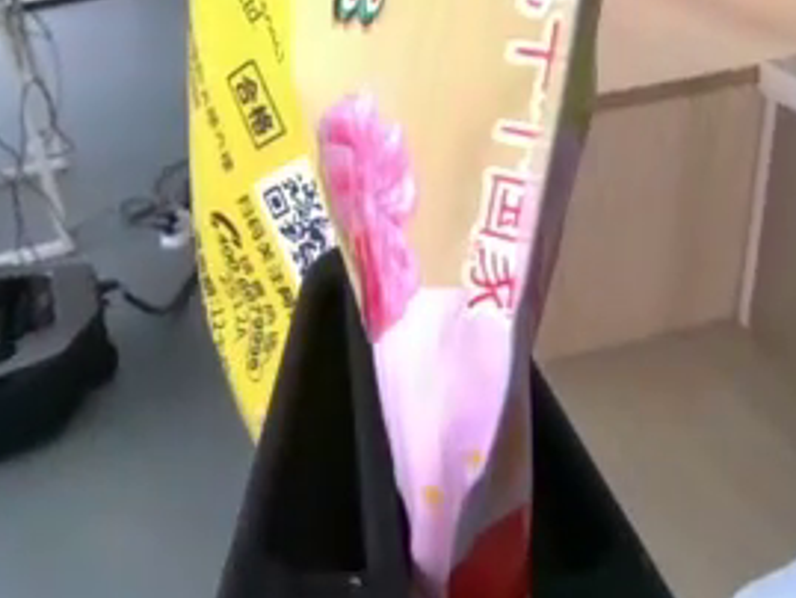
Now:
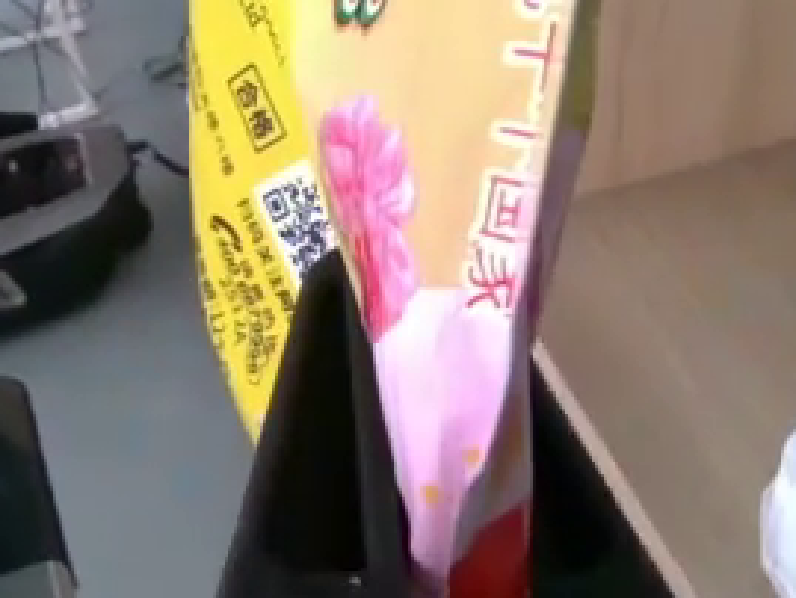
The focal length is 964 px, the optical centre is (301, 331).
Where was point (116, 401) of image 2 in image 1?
[70, 542]
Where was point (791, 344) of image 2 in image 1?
[724, 523]
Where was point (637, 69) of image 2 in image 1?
[578, 250]
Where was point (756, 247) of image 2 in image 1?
[692, 423]
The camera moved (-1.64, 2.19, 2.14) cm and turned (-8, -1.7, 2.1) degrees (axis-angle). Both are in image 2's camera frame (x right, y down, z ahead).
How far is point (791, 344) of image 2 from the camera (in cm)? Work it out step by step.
In image 1: (724, 523)
Lens distortion: small
Without the rotation = (724, 523) rotated by (8, 1.7, -2.1) degrees = (755, 372)
Parallax in x = 755 - 791 = -36 px
Pixels from centre = 755 - 301 = 454 px
Depth = (focal length * move right - pixels from centre * move ahead) / parallax = (964 * (-1.64) - 454 * 2.14) / (-36) = (-1580.96 - 971.56) / (-36) = -2552.52 / (-36) = 70.9 cm
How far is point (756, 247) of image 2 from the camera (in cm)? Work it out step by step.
In image 1: (692, 423)
Lens distortion: small
Without the rotation = (692, 423) rotated by (8, 1.7, -2.1) degrees = (725, 273)
Parallax in x = 725 - 756 = -31 px
Pixels from centre = 725 - 301 = 424 px
Depth = (focal length * move right - pixels from centre * move ahead) / parallax = (964 * (-1.64) - 424 * 2.14) / (-31) = (-1580.96 - 907.36) / (-31) = -2488.32 / (-31) = 80.3 cm
